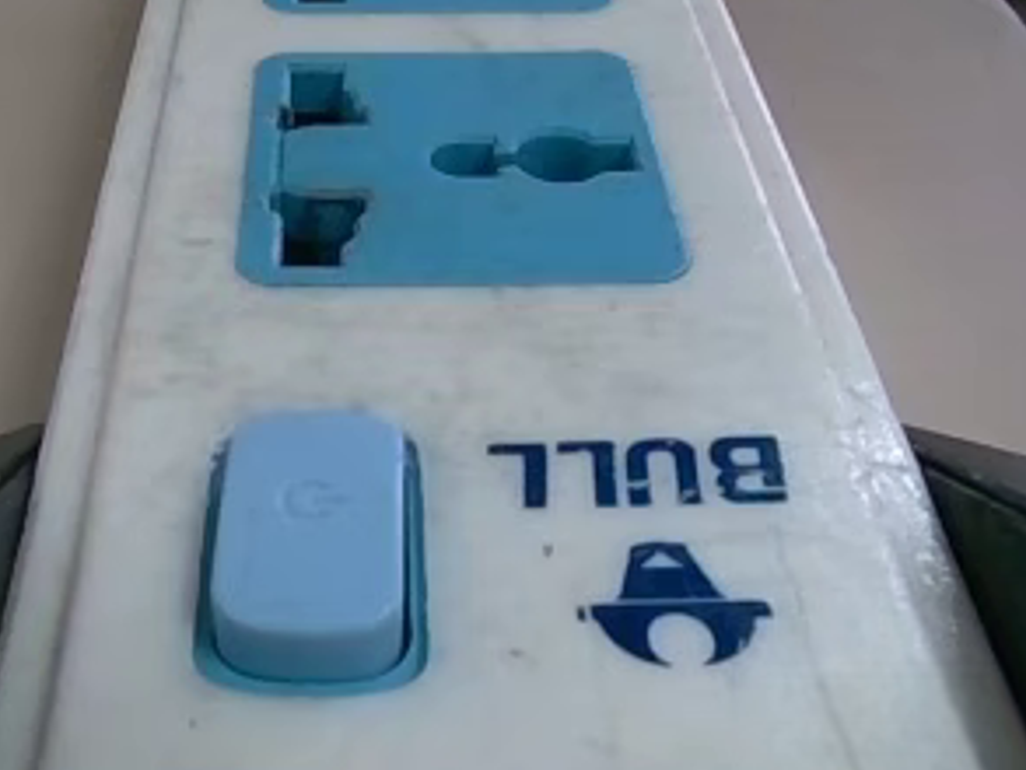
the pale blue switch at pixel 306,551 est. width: 1.0 cm
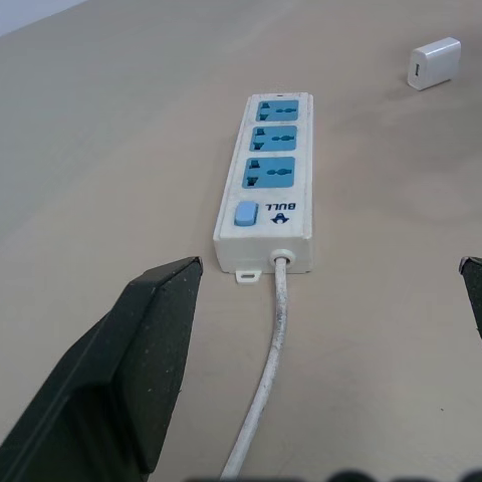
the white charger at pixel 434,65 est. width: 5.0 cm
